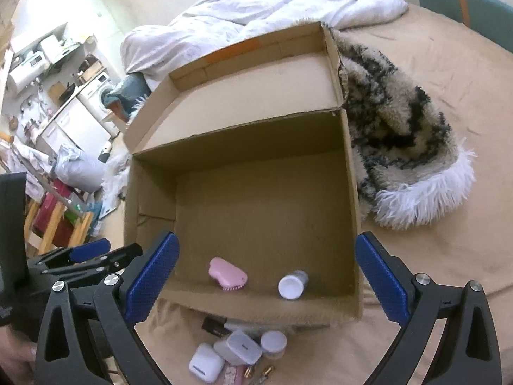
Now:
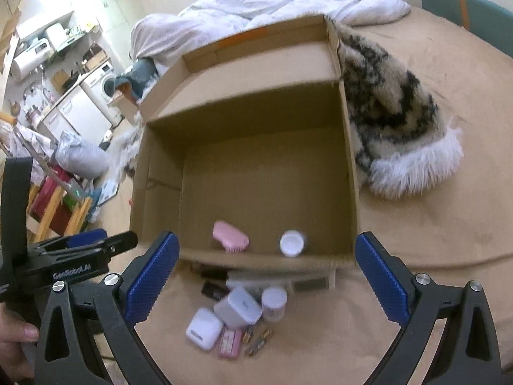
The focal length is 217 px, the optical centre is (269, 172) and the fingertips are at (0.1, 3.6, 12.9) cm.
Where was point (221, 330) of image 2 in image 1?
[222, 366]
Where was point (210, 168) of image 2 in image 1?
[203, 199]
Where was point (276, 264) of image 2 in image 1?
[276, 307]
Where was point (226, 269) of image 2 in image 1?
[223, 317]
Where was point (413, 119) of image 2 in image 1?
[422, 140]
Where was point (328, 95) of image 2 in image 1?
[328, 123]
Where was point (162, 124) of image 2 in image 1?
[149, 156]
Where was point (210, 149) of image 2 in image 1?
[202, 178]
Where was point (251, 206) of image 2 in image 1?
[249, 242]
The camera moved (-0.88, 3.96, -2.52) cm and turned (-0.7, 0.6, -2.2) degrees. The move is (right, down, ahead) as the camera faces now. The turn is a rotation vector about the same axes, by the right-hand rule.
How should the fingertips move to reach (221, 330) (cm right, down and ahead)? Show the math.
Same point in image 1: (222, 366)
Lens distortion: too large to triangulate
Estimated depth ≈ 21.0 cm
Right of the camera ≈ -5.8 cm
Down from the camera ≈ 19.2 cm
Offset = (right, down, depth) - fingertips = (-5.8, 19.2, 21.0) - (0.1, 3.6, 12.9) = (-5.9, 15.6, 8.1) cm
Between the fingers? no
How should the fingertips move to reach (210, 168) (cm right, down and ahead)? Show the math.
Same point in image 1: (203, 199)
Lens distortion: small
With the camera's turn undone = (203, 199) rotated by (0.7, -0.6, 2.2) degrees = (200, 194)
Parallax in y = 194 - 168 = 26 px
Pixels from centre = 194 - 172 = 22 px
Depth = (focal length · move down - pixels from centre · move ahead) / parallax = (217 · 3.96 - 22 · (-2.52)) / 26 = (859.32 - (-55.44)) / 26 = 914.76 / 26 = 35.2 cm
Right of the camera ≈ -9.8 cm
Down from the camera ≈ -0.8 cm
Offset = (right, down, depth) - fingertips = (-9.8, -0.8, 35.2) - (0.1, 3.6, 12.9) = (-9.9, -4.4, 22.3) cm
Between the fingers? no
